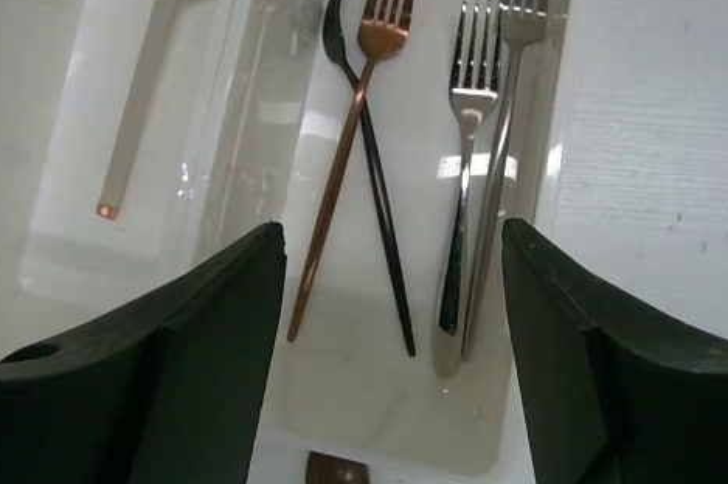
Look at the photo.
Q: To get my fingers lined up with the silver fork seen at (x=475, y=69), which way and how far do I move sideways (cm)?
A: Right: 3.9 cm
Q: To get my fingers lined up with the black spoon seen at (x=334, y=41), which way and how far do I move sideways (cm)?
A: Left: 3.8 cm
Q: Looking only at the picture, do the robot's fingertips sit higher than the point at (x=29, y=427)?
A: Yes
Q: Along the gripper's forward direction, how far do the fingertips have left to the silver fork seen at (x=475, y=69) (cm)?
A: Approximately 16.5 cm
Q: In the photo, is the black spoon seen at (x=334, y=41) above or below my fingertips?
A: Above
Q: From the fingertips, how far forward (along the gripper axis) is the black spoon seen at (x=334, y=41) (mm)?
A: Approximately 184 mm
